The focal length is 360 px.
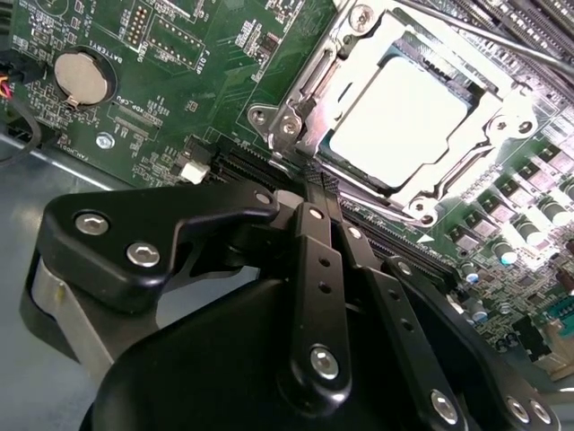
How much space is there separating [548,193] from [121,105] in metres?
0.192

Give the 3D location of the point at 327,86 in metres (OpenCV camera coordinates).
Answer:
(0.016, -0.047, 0.132)

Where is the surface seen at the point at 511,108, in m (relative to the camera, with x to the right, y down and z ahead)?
(0.089, -0.041, 0.138)

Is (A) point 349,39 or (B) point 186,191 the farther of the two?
(A) point 349,39

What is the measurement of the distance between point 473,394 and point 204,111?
0.132 m

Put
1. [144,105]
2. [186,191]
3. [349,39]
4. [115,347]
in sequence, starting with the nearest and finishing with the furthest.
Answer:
[115,347], [186,191], [349,39], [144,105]

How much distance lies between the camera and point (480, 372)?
0.278 feet

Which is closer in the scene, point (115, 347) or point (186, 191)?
point (115, 347)

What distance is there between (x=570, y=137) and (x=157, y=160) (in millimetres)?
177

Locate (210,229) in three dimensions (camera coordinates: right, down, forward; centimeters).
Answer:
(-2.0, 0.4, 9.7)

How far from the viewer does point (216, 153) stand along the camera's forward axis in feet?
0.463

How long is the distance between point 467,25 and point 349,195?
0.079 meters

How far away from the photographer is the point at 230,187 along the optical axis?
0.362 ft

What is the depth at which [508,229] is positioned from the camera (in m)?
0.174

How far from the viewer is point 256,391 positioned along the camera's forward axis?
0.198ft

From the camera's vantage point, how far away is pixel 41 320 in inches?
3.08

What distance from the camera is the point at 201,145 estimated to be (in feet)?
0.450

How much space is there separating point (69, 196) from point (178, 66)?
82mm

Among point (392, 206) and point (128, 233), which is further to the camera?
point (392, 206)

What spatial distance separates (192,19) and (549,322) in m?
0.244

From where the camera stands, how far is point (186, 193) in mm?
97

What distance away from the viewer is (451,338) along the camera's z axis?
9.5cm

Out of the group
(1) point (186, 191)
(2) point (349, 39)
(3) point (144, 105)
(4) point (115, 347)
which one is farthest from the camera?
(3) point (144, 105)
